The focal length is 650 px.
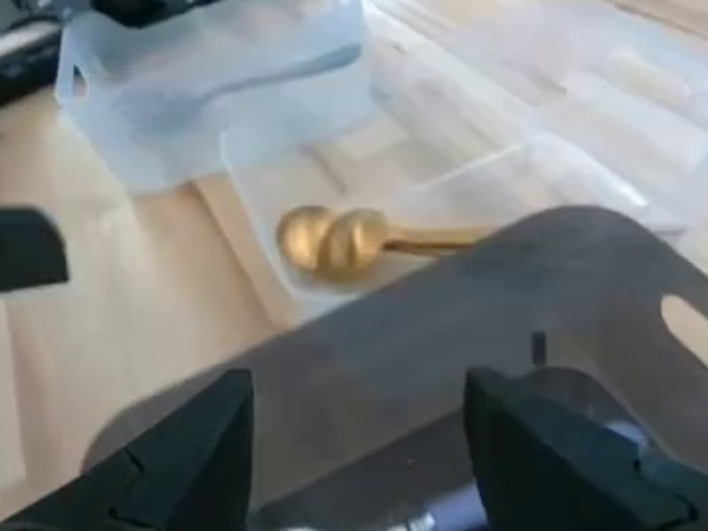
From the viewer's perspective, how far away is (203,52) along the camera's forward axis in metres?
0.555

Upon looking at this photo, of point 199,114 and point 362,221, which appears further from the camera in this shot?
point 199,114

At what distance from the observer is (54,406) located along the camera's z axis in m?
0.321

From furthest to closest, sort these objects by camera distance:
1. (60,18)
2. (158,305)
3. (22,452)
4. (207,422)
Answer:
(60,18)
(158,305)
(22,452)
(207,422)

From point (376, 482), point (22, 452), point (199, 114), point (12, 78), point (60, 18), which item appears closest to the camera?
point (376, 482)

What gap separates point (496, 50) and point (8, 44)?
1.571 feet

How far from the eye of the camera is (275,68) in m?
0.407

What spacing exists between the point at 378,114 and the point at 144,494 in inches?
16.00

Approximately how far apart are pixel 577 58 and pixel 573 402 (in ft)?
0.884

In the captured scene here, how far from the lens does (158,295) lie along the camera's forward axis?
1.195 feet

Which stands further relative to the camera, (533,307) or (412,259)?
(412,259)

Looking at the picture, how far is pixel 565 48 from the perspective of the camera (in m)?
0.455

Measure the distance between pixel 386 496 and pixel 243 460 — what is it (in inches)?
6.86

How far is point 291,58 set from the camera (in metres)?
0.407

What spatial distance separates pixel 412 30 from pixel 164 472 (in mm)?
502

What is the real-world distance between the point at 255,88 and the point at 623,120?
22.2 centimetres

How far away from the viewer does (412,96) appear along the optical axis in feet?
1.487

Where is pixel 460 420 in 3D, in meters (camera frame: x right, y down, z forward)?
(0.043, 0.064, 0.268)

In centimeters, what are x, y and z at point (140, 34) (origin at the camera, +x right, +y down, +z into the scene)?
(-18.5, -20.0, 55.0)

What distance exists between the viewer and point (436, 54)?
48.5 centimetres

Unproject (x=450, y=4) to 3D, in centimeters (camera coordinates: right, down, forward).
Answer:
(7.7, -21.2, 53.6)

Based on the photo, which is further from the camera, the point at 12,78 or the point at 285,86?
the point at 12,78

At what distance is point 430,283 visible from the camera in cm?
24.7
